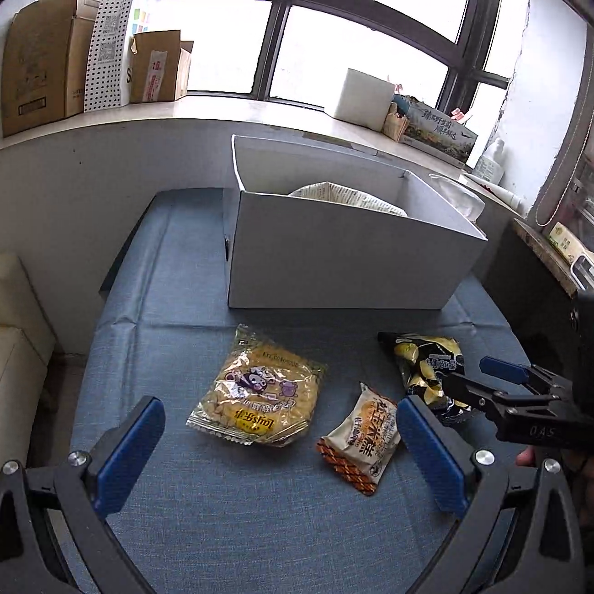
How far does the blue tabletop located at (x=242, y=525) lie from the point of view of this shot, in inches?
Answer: about 6 in
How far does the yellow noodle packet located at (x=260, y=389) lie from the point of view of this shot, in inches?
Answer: about 8 in
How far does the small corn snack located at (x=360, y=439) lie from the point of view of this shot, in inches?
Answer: about 7 in
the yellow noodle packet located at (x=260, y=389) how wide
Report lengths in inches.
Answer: about 3 in
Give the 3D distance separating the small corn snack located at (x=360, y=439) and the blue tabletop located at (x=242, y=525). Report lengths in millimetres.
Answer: about 104 mm
